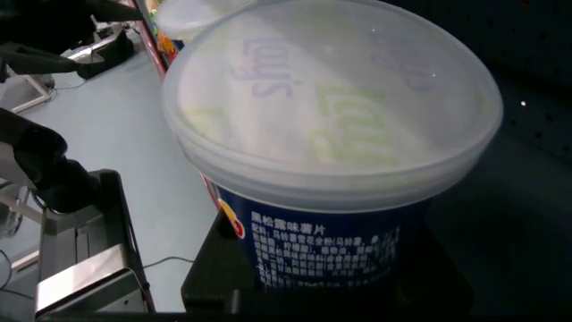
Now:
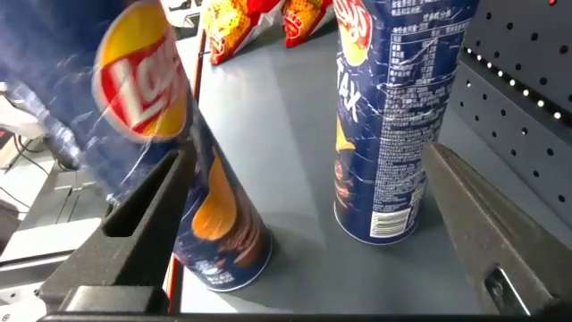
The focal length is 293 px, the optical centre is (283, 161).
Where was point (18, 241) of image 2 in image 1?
[45, 290]
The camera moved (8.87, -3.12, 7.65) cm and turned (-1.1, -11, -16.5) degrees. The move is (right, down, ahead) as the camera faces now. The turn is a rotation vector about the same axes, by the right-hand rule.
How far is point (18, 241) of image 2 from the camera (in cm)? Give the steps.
Match in image 1: (45, 290)
Lens distortion: small
Without the rotation = (45, 290) rotated by (1.1, 11, 16.5) degrees = (106, 212)
Shift in x = 106 - 18 = 88 px
Pixels from centre = 106 - 283 = -177 px
Depth = (focal length * move right - pixels from centre * move ahead) / shift = (293 * 8.87 - (-177) * 7.65) / 88 = (2598.91 - (-1354.05)) / 88 = 3952.96 / 88 = 44.9 cm
